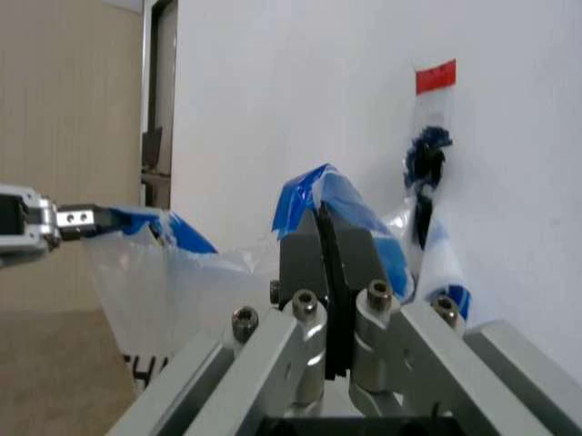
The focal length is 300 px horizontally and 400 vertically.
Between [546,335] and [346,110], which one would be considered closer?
[546,335]

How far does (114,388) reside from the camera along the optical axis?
1.092 meters

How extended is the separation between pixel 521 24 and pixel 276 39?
16.10 inches

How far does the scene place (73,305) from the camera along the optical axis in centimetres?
168.7

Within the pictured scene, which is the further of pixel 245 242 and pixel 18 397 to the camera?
pixel 18 397

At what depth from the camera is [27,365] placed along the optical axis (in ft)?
3.787

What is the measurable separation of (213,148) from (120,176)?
4.257ft

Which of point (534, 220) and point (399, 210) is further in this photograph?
point (399, 210)

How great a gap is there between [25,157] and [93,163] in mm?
295

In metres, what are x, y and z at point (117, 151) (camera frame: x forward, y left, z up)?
(1.737, 1.010, 0.309)

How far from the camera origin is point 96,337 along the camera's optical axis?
1434 millimetres

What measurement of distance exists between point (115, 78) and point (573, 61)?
1.960m

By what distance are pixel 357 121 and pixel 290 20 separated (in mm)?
228

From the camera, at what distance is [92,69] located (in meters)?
1.624

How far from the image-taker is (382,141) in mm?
441

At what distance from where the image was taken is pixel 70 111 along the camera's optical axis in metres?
1.593

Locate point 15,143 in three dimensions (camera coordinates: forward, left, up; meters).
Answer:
(1.495, 1.402, 0.298)

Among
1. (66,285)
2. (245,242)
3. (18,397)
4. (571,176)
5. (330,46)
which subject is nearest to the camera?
(571,176)

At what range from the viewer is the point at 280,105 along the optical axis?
0.588 meters

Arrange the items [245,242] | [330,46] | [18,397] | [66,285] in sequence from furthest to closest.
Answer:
[66,285]
[18,397]
[245,242]
[330,46]

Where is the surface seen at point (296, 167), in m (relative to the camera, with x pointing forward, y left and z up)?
(0.561, -0.016, 0.075)

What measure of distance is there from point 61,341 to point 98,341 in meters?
0.153

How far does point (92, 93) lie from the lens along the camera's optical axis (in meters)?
1.636
